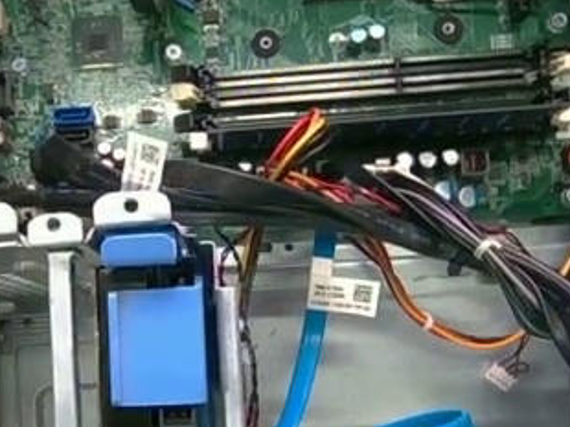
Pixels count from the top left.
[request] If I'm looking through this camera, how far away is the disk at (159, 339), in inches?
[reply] 6.2 in
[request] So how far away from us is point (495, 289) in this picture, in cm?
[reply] 32.2 cm
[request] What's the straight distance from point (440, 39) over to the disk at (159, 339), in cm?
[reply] 21.3 cm
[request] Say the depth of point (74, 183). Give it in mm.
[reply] 248 mm
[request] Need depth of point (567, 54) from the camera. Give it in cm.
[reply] 31.4 cm
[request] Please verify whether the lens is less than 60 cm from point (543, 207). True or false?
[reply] true
